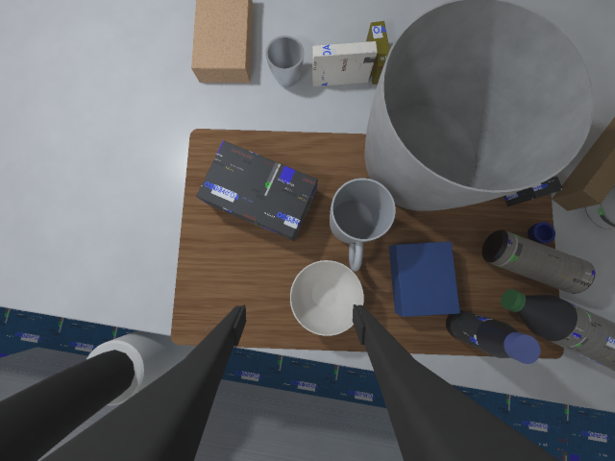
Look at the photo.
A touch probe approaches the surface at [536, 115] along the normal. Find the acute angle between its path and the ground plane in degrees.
4

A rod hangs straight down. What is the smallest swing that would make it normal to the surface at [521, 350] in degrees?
0

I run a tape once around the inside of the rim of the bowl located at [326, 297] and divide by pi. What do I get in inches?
4

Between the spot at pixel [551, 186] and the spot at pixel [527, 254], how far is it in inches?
4

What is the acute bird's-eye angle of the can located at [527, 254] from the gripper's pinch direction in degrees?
21

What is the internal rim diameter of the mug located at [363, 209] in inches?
3

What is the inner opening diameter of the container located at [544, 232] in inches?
1

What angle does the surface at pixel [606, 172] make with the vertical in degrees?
90

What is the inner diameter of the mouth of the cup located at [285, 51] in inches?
2

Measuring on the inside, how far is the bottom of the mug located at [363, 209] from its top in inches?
4

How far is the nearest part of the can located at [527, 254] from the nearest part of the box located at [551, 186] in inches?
2

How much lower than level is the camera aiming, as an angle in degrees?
82

